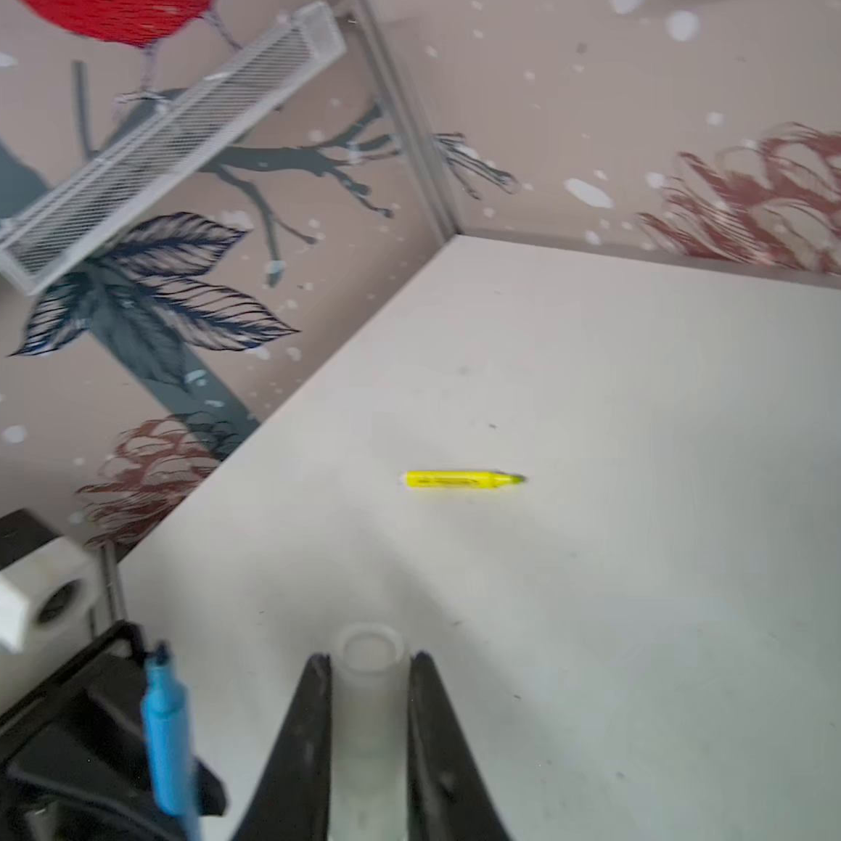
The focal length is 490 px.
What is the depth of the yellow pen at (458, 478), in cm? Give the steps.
True span ≈ 11.9 cm
Endpoints: (404, 478), (524, 480)
Span in the image = √((524 - 404)² + (480 - 478)²) = 120 px
Distance = focal length × true span / span in the image = 490 × 11.9 / 120 = 48.6 cm
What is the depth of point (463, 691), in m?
0.36
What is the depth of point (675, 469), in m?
0.39
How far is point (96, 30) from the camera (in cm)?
55.4
